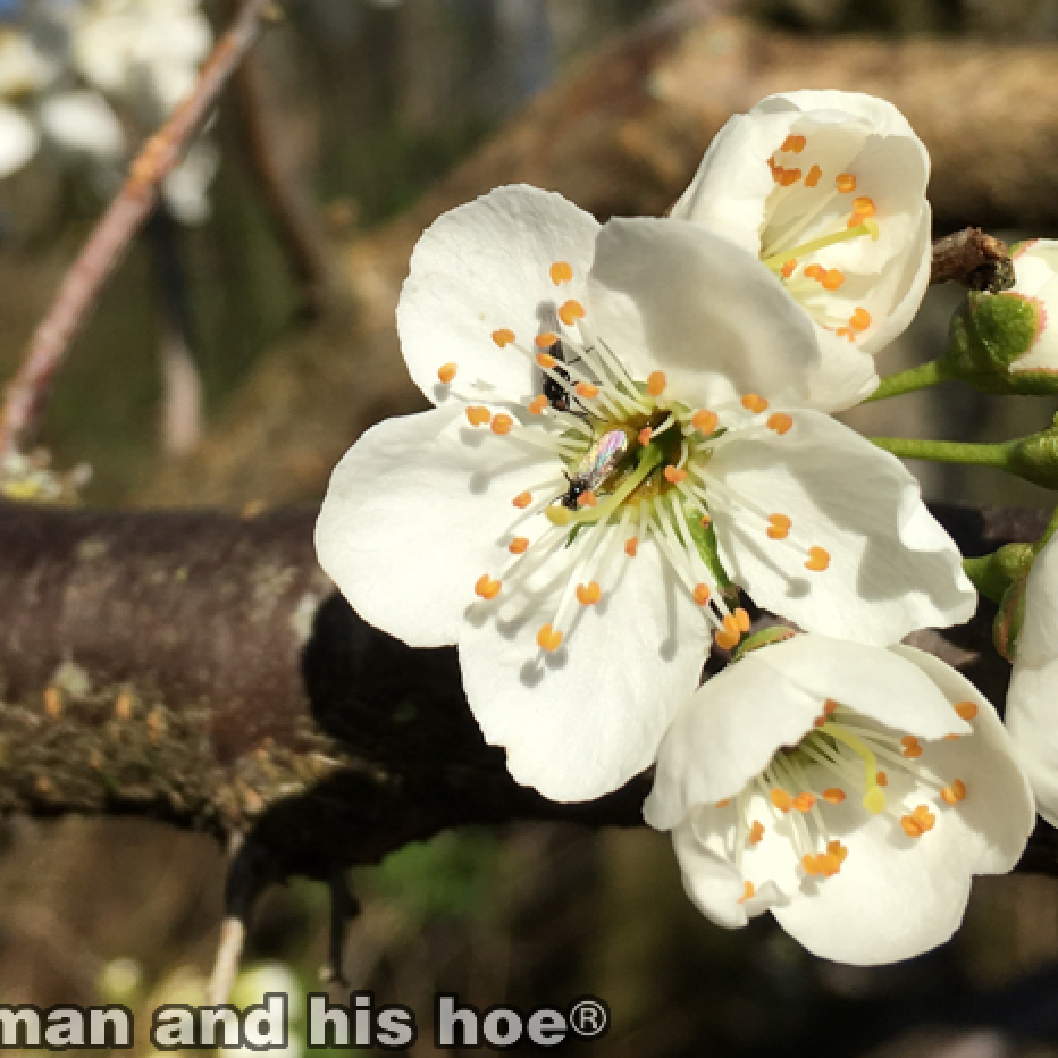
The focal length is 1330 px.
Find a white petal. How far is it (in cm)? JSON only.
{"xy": [784, 714], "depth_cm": 4.6}
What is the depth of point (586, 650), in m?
0.052
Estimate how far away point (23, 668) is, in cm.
6.7
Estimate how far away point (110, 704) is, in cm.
6.6
